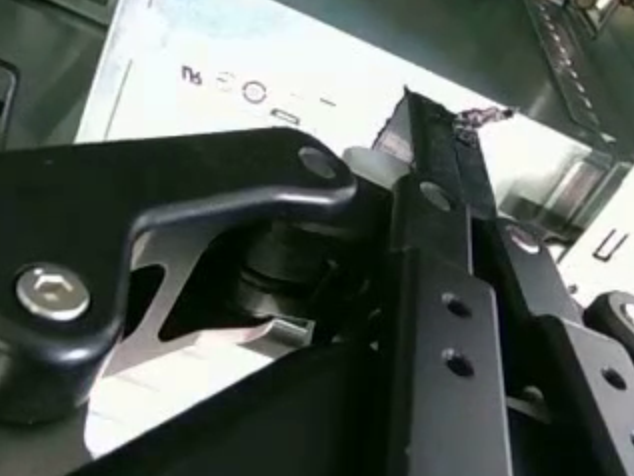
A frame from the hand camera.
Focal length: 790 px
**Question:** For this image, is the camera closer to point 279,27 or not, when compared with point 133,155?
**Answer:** No.

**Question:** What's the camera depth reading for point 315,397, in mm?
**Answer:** 82 millimeters.

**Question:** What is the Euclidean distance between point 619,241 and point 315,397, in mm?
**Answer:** 155 millimeters.

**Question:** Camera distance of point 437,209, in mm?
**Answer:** 117 millimeters.

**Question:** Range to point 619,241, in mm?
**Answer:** 212 millimeters.

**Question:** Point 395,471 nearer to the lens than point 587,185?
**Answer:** Yes.

